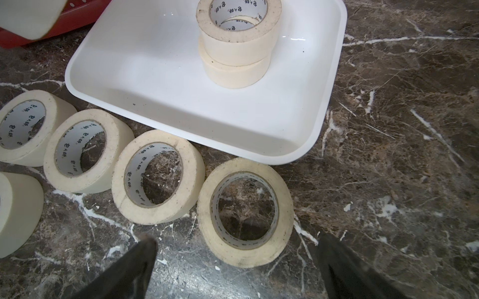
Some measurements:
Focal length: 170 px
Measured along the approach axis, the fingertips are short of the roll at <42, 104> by 209 millimetres.
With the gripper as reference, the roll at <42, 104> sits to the left.
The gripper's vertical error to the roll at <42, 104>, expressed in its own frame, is 26 millimetres up.
